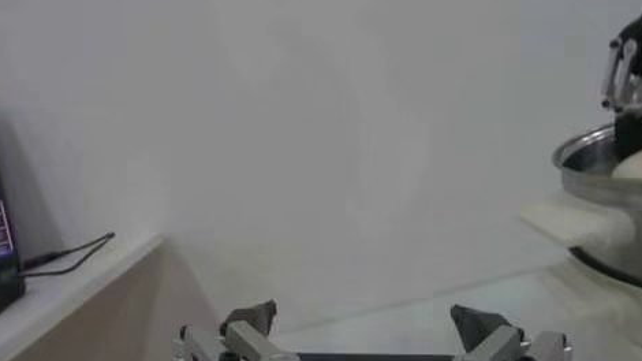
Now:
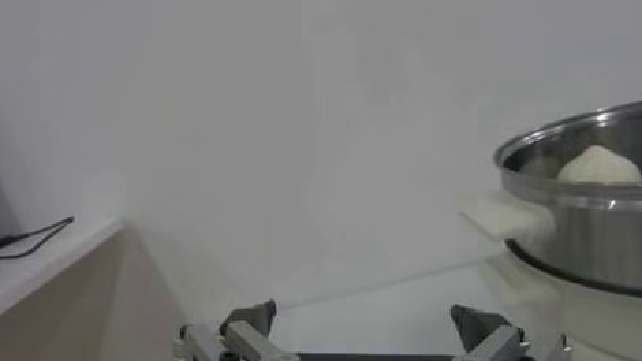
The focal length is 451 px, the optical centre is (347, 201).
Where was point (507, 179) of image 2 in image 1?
[569, 181]
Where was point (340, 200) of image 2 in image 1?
[380, 210]
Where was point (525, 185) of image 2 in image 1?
[590, 186]
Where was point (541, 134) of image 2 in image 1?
[602, 134]
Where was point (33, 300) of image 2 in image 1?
[76, 315]
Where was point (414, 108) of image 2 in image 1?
[455, 113]
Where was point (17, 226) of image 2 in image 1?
[61, 242]
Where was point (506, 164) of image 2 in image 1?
[566, 164]
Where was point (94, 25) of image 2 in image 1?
[134, 42]
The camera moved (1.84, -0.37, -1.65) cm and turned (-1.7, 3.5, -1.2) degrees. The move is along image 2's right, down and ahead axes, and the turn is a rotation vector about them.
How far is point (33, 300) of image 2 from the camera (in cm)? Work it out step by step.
Same point in image 1: (76, 315)
Lens distortion: small
Corrected for the turn = (76, 315) rotated by (1.7, -3.5, 1.2) degrees = (37, 299)
Disparity in x = 37 − 33 = 4 px, too small to triangulate
Depth by eye ≈ 69.8 cm
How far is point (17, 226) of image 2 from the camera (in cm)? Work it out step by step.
Same point in image 1: (61, 242)
Lens distortion: small
Corrected for the turn = (61, 242) rotated by (1.7, -3.5, 1.2) degrees = (21, 223)
Disparity in x = 21 − 17 = 4 px, too small to triangulate
Depth by eye ≈ 66.8 cm
